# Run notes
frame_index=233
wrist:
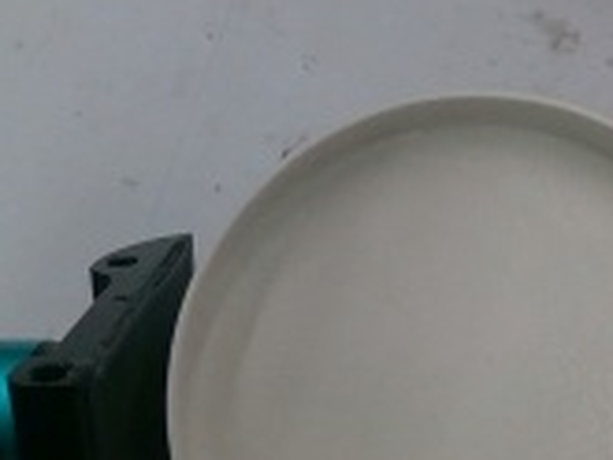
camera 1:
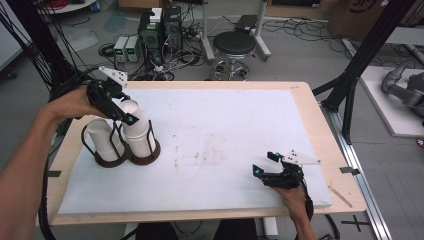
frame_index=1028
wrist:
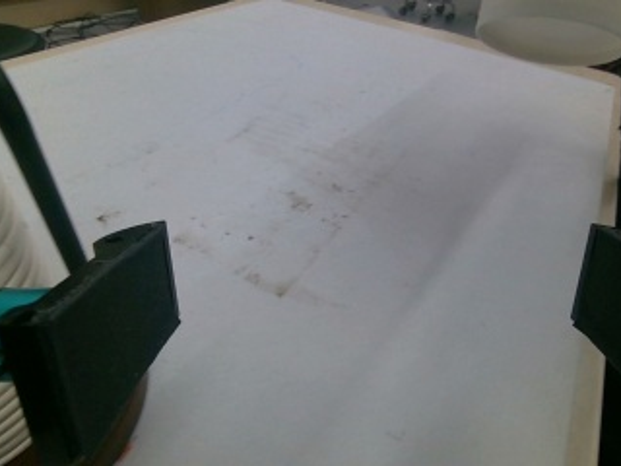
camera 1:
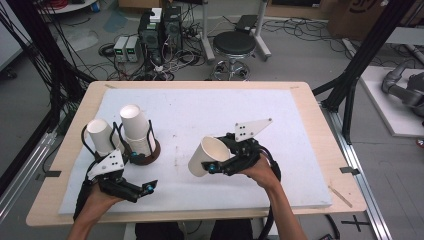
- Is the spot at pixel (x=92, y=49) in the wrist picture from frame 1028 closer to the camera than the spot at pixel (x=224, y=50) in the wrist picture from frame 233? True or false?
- false
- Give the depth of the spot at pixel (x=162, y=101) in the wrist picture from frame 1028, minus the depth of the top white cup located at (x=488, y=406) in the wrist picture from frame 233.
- 28.2 cm
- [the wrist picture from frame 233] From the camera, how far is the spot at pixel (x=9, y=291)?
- 28.3 cm
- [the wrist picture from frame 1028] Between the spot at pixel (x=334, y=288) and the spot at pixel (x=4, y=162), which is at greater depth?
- the spot at pixel (x=4, y=162)
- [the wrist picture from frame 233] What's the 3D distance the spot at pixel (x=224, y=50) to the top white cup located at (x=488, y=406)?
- 24.8 cm
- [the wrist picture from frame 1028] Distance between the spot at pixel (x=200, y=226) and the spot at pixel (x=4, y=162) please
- 14.9 cm
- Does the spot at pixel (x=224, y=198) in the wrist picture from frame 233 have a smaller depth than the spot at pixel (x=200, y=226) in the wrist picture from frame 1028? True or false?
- false
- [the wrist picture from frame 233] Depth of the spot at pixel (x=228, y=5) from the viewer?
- 31.6 cm
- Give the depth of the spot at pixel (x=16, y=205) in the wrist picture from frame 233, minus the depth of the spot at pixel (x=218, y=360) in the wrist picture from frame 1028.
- 10.6 cm
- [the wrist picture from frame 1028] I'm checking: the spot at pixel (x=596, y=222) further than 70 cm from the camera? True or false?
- false
